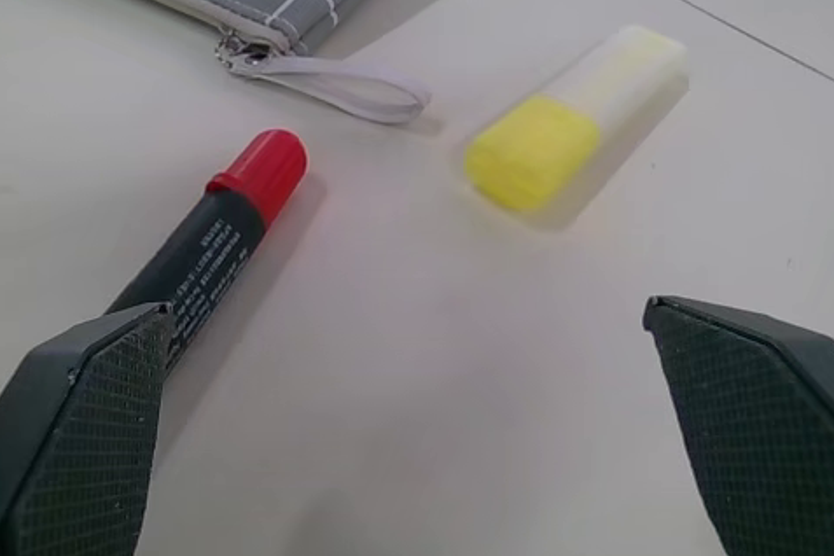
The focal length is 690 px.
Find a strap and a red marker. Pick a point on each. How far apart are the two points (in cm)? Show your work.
Strap: pixel (376, 93), depth ≈ 22.1 cm
Red marker: pixel (193, 268), depth ≈ 14.8 cm
Gap in the image plane ≈ 7.2 cm
Depth gap = 22.1 - 14.8 = 7.3 cm
Distance = √(gap in the image plane² + depth gap²) = √(7.2² + 7.3²) = 10.3 cm
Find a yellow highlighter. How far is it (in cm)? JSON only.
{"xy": [532, 152], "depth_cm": 18.6}
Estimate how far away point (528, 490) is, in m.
0.137
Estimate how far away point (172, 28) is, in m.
0.237
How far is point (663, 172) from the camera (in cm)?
21.6
